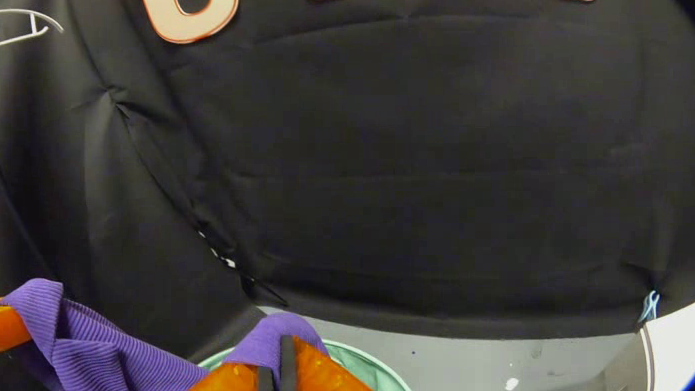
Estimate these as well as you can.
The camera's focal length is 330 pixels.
Prompt: Work out how far the laundry hamper @ 370,365 is from the camera's viewpoint. Use metres. No need to be exact.
Response: 0.49m

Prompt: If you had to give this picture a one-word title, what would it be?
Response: Gripping

Prompt: Camera distance of the spot at 14,179? Use metres. No need to be exact.
Response: 0.49m

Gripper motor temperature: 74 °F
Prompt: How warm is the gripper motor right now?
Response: The gripper motor is at 74 °F.

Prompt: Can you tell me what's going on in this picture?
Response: Orange gripper fingers hold a ribbed purple cloth above a round green-rimmed container, with black fabric spread behind it and a white hanger in the corner.

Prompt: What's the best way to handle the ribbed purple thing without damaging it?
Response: Hold it gently and avoid pulling hard, since it is soft fabric that could stretch or snag.

